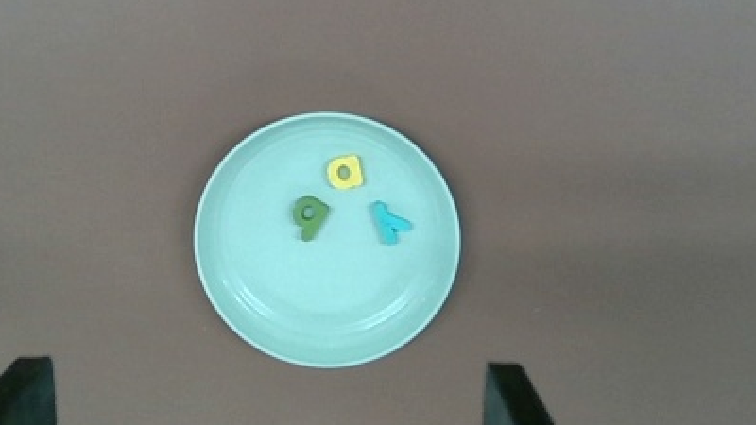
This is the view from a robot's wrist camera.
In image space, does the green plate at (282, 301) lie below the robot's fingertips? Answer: No.
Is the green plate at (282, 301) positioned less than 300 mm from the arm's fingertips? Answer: No.
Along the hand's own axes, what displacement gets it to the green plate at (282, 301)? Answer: Left 18 mm; down 135 mm; forward 398 mm.
